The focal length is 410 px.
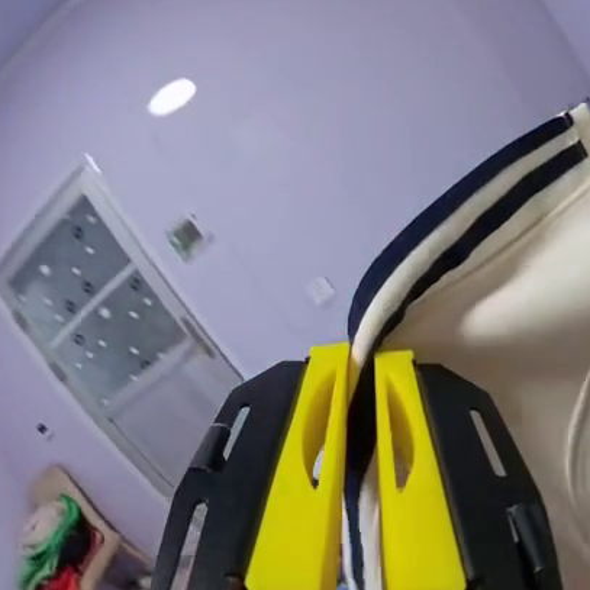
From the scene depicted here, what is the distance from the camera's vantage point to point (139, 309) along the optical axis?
239.9 centimetres

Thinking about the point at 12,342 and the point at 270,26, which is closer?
the point at 270,26

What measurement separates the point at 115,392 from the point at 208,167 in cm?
154.1

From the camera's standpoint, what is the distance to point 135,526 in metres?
2.700

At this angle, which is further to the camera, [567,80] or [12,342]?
[12,342]

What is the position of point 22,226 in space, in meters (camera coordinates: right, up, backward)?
(-1.758, 0.473, -2.347)

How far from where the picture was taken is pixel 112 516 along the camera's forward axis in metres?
2.704

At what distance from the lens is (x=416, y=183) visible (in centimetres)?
205.3

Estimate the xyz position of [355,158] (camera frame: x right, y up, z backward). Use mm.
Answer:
(298, 713, -2061)

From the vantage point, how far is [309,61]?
6.478ft

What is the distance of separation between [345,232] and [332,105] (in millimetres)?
676

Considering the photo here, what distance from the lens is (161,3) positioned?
1973 millimetres

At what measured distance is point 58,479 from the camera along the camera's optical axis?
2.632 m

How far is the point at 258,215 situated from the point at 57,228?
128.8 centimetres

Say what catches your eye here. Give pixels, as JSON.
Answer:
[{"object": "frosted-glass door", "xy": [106, 335]}]

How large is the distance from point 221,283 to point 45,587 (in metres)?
2.490

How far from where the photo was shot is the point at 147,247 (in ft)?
7.518
